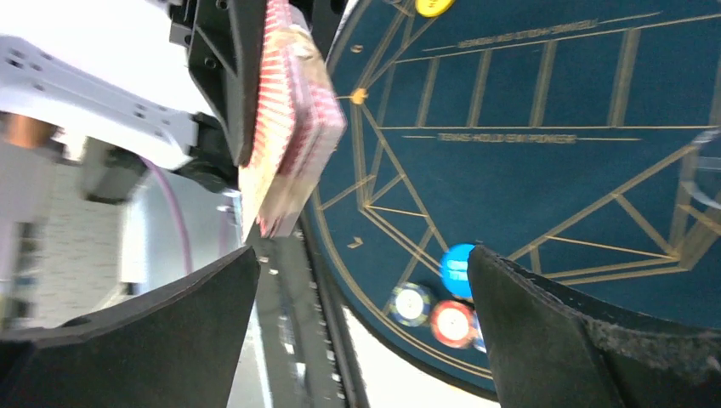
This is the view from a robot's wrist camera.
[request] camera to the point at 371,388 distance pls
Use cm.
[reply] Approximately 39.3 centimeters.
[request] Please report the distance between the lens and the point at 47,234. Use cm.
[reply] Approximately 188.0 centimeters.
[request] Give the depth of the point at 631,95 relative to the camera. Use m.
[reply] Approximately 0.295 meters.
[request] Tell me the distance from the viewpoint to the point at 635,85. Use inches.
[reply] Approximately 11.6 inches.
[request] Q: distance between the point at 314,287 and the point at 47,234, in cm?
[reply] Approximately 210.9 centimeters.
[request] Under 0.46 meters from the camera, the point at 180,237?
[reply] No.
